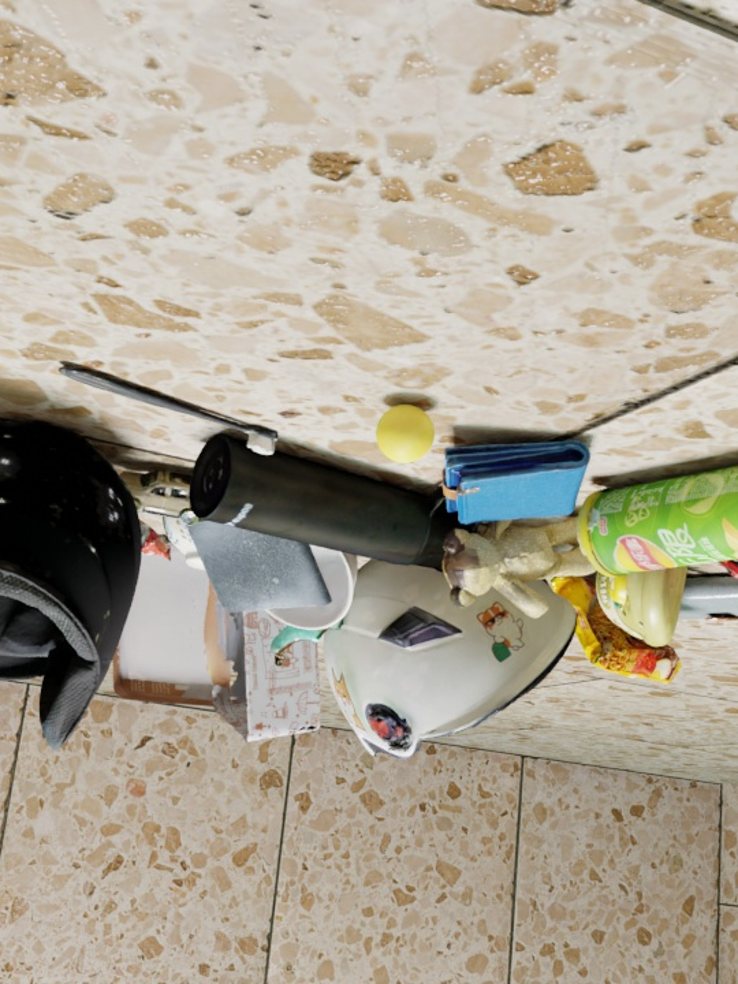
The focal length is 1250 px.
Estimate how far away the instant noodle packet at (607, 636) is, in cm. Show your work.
Edges: (551, 581), (670, 681)
Real size: about 15.9 cm
Size in the image = sqrt((670 - 551)^2 + (681 - 581)^2) = 155 px
Depth = focal length * real size / size in the image = 1250 * 15.9 / 155 = 128.2 cm
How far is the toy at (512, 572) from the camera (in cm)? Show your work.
Edges: (445, 575), (593, 566)
Real size: about 12.5 cm
Size in the image = sqrt((593 - 445)^2 + (575 - 566)^2) = 148 px
Depth = focal length * real size / size in the image = 1250 * 12.5 / 148 = 105.6 cm
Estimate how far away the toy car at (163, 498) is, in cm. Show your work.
Edges: (121, 478), (190, 478)
Real size: about 5.9 cm
Size in the image = 190 - 121 = 69 px
Depth = focal length * real size / size in the image = 1250 * 5.9 / 69 = 106.9 cm
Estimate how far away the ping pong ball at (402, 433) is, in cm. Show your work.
Edges: (405, 403), (405, 463)
Real size: about 4.1 cm
Size in the image = 463 - 403 = 60 px
Depth = focal length * real size / size in the image = 1250 * 4.1 / 60 = 85.4 cm
